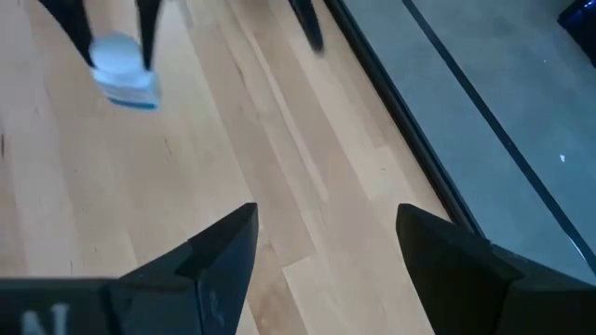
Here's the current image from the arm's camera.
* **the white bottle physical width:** 4.4 centimeters.
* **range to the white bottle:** 26.1 centimeters.
